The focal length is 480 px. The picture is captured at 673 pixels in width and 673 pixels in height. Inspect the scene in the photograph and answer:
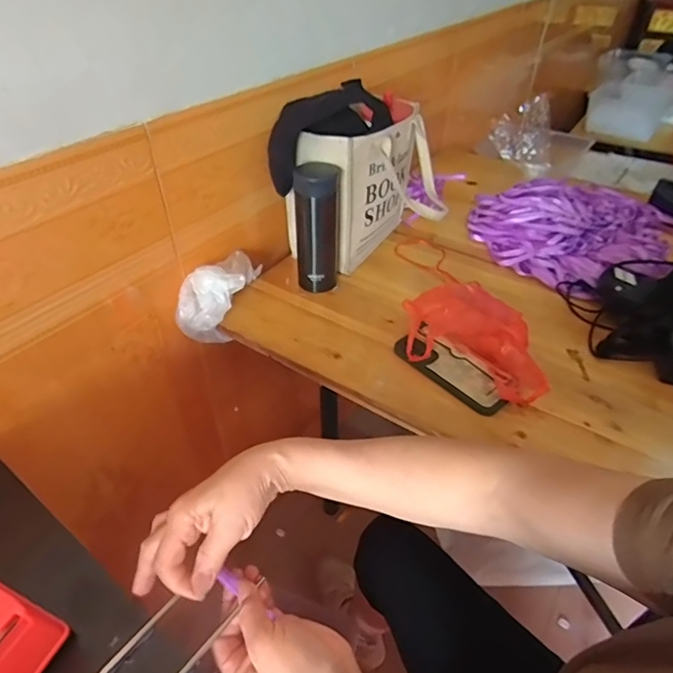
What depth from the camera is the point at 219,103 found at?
656 mm

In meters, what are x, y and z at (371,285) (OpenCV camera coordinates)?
(0.059, -0.085, 0.811)

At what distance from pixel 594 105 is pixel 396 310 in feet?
6.976

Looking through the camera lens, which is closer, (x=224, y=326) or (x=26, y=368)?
(x=26, y=368)

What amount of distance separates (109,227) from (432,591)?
65.2 cm

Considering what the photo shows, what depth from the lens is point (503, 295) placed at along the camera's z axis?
0.774 meters

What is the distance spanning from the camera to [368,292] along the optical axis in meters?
0.797

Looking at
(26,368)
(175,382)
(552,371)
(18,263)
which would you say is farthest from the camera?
(175,382)

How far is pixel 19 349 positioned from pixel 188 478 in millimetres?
447

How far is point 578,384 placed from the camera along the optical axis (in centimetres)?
63.7

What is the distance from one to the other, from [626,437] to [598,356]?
138 millimetres

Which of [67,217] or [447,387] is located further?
[447,387]

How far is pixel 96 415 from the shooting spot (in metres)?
0.700

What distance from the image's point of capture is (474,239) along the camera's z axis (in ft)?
2.993

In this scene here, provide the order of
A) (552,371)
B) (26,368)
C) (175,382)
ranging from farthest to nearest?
(175,382), (552,371), (26,368)

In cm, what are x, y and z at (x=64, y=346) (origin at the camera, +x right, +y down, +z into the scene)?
(-34.1, 1.3, 60.4)

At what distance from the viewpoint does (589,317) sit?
28.85 inches

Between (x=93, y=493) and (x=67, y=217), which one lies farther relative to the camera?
(x=93, y=493)

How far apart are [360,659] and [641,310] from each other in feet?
2.841

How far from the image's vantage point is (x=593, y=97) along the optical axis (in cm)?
214.9

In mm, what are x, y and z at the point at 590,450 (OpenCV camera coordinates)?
(296, 133, 562)

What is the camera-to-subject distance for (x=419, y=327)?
0.692m

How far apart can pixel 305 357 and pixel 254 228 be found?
0.314m
